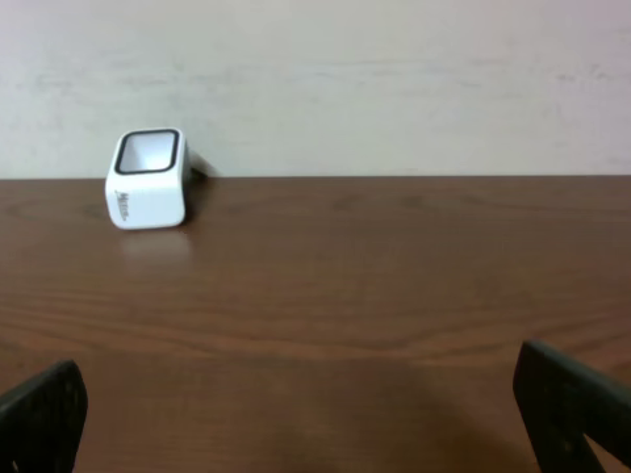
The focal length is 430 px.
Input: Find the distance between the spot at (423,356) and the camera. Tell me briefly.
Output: Roughly 322mm.
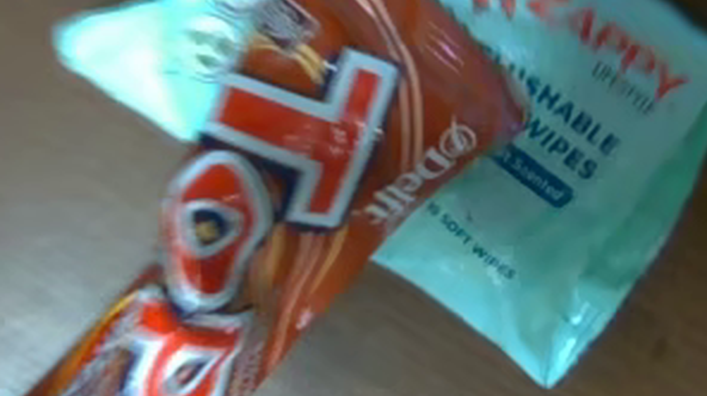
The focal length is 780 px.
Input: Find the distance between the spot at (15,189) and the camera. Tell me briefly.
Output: Roughly 173mm.
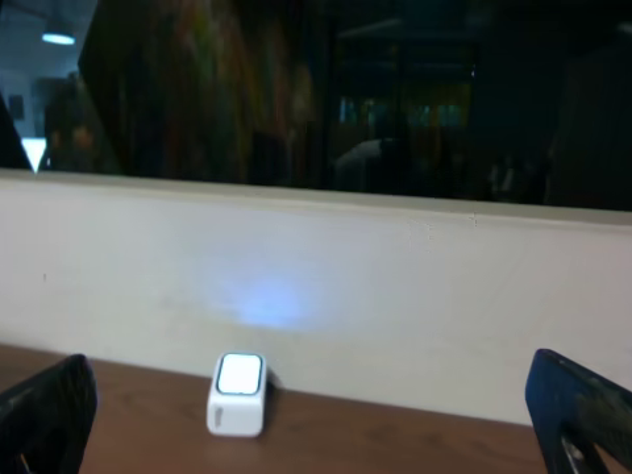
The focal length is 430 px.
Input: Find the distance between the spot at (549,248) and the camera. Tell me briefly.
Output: Roughly 677mm.
